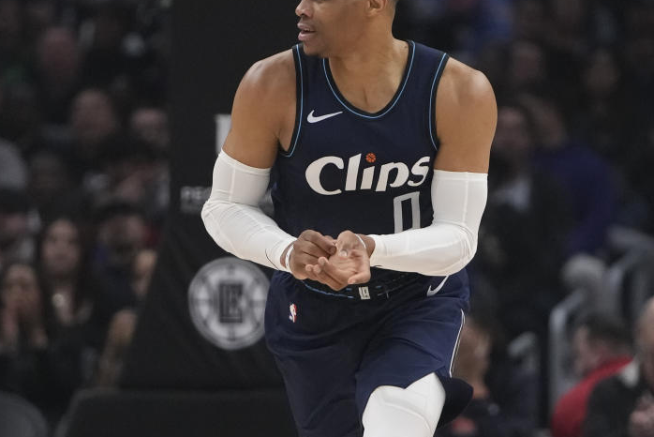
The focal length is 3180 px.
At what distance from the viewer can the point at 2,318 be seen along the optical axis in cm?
1582

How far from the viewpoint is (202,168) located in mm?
12875

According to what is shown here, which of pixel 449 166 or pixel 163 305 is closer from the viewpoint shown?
pixel 449 166

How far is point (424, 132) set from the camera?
961 centimetres

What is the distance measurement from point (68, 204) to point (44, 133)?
8.84 feet

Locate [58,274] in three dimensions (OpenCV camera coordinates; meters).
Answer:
(-1.39, 0.29, 16.49)

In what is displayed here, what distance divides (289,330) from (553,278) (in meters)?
8.93

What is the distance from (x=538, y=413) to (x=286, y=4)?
6.01 metres

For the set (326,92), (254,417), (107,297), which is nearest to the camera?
(326,92)

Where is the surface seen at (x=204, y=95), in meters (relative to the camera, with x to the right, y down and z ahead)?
(-0.49, -0.50, 12.83)

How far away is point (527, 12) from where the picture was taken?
23097 mm

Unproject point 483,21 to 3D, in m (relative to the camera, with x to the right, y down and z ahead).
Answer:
(1.19, -1.50, 24.25)

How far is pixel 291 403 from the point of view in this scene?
33.6 ft

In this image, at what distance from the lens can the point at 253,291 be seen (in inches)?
507

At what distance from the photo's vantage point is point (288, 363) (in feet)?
33.1

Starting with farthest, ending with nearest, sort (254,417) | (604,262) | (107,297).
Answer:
(604,262)
(107,297)
(254,417)

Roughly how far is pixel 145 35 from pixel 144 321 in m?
1.89

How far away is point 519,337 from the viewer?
60.3 ft

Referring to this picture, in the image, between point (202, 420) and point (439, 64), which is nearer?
point (439, 64)

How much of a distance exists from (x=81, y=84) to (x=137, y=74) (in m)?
0.44

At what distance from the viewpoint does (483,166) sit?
970 cm

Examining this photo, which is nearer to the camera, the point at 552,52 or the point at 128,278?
the point at 128,278

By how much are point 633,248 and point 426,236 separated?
35.2 feet
